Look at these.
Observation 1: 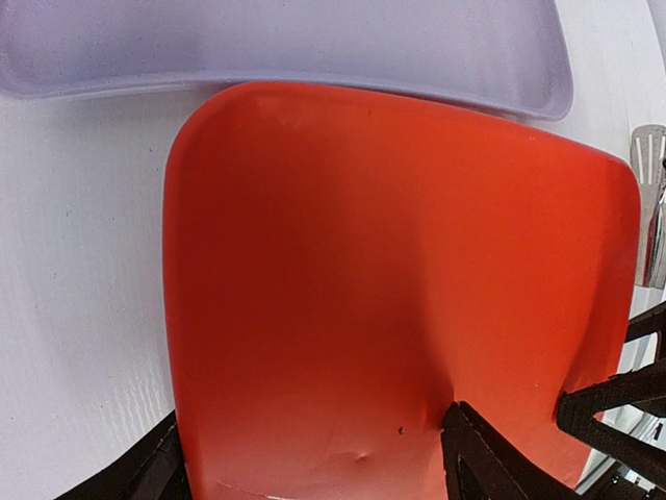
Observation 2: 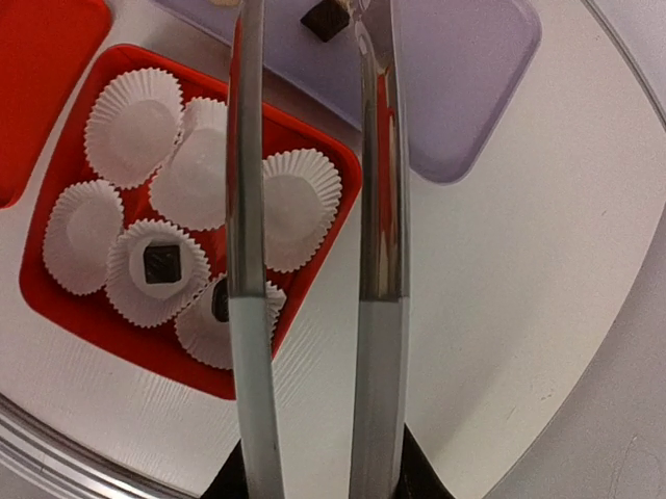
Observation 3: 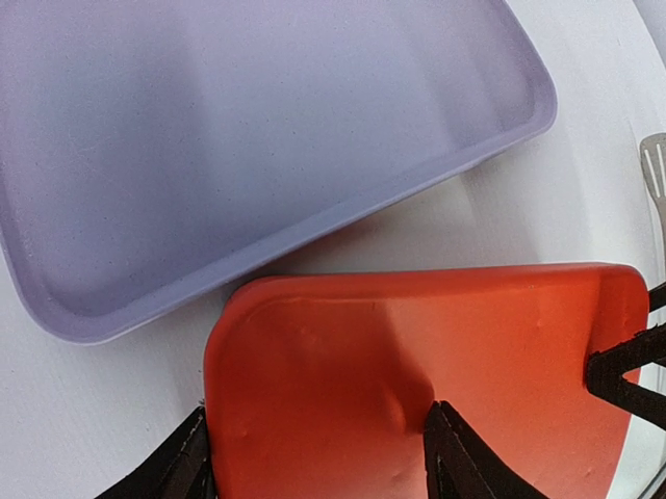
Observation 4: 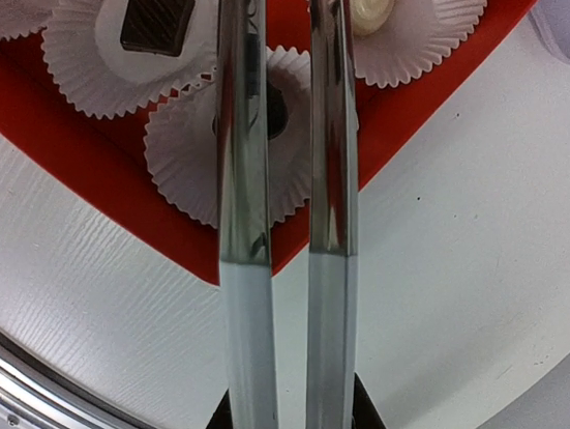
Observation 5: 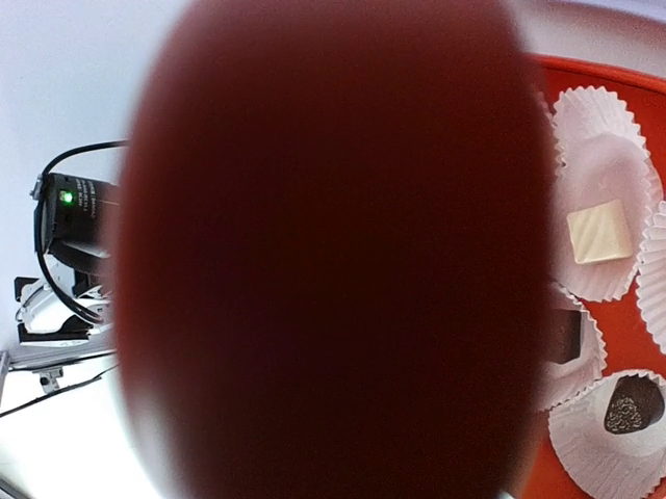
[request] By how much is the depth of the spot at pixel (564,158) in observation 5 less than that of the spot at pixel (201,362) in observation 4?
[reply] 8.8 cm
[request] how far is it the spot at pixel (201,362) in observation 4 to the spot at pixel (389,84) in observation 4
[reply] 19.8 cm
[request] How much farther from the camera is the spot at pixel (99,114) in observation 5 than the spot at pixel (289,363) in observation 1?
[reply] 44.4 cm
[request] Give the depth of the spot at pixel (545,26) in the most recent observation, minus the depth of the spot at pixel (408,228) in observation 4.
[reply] -6.3 cm
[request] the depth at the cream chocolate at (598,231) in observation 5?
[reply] 12.1 cm
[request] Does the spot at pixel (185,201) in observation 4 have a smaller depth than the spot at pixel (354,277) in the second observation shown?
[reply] yes
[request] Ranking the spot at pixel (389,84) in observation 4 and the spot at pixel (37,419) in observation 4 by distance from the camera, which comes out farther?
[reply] the spot at pixel (37,419) in observation 4
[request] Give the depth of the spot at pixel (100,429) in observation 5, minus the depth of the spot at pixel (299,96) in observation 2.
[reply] 52.9 cm
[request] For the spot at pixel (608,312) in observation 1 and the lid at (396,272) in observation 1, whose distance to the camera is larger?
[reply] the spot at pixel (608,312) in observation 1
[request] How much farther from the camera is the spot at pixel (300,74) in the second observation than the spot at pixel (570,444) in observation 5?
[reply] 10.0 cm
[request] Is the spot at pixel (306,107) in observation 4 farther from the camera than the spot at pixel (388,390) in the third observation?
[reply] yes
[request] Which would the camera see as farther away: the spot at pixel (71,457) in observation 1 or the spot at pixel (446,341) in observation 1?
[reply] the spot at pixel (71,457) in observation 1
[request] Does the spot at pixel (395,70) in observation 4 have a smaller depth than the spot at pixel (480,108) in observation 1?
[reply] yes
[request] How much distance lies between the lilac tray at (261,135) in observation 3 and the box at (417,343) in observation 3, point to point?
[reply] 10.2 cm
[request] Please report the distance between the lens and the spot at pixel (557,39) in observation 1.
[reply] 17.3 cm
